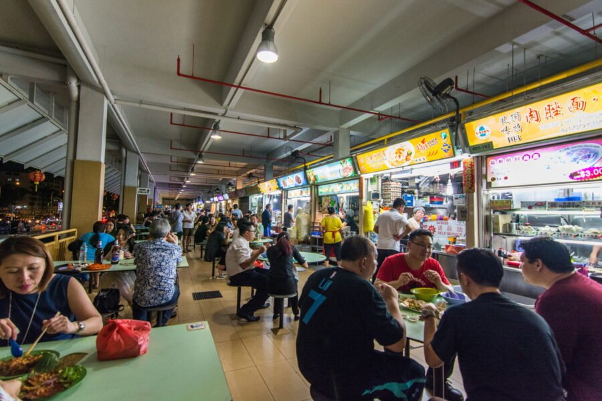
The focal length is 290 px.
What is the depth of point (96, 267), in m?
3.611
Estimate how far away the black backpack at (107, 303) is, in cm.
318.9
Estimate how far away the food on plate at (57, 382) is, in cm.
122.0
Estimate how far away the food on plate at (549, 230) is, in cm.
445.7
